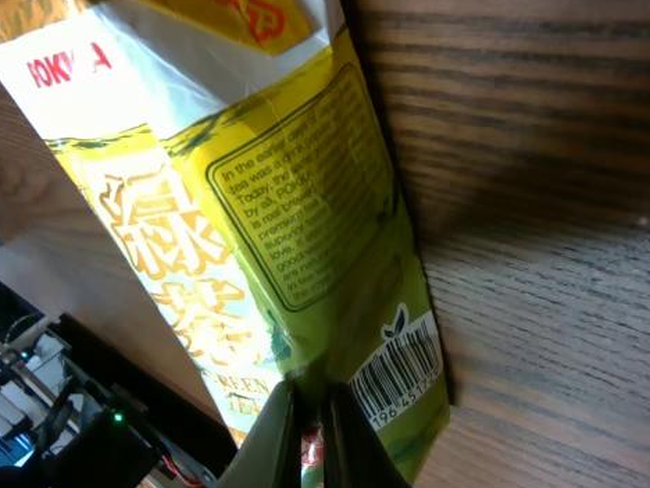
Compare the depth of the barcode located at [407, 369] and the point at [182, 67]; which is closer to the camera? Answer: The point at [182, 67]
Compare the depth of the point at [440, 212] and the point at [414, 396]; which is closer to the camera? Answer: The point at [440, 212]
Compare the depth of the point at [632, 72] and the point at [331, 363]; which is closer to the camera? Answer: The point at [632, 72]
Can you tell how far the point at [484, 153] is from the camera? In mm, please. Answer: 79 millimetres
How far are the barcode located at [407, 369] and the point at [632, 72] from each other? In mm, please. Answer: 74 millimetres
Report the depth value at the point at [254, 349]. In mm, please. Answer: 90 millimetres
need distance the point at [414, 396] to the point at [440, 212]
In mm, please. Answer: 49 millimetres
